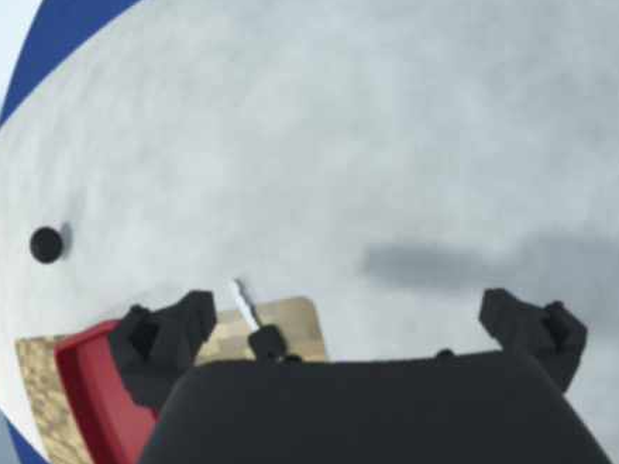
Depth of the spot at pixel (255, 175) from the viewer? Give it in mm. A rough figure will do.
~196 mm.
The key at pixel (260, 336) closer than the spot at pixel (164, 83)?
Yes.
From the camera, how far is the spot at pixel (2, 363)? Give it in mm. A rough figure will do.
~403 mm.
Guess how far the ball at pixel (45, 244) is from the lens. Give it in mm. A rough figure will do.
~255 mm.
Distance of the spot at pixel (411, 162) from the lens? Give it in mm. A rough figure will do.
~162 mm.
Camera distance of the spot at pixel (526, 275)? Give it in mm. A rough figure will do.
~136 mm.
